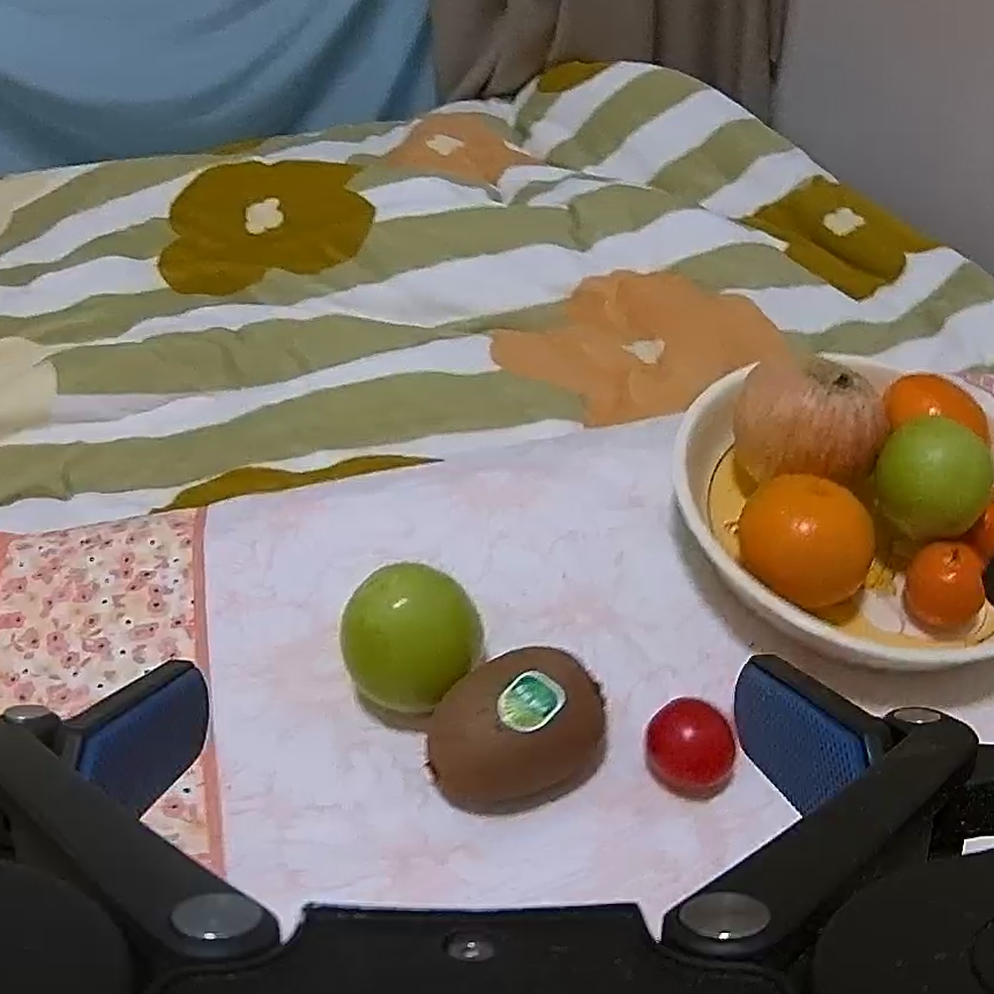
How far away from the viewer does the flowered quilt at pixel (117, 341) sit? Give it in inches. ~32.1 inches
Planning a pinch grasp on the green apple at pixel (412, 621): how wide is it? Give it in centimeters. ~5.2 centimeters
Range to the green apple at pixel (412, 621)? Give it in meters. ~0.298 meters
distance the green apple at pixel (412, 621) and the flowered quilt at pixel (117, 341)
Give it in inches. ~25.4 inches
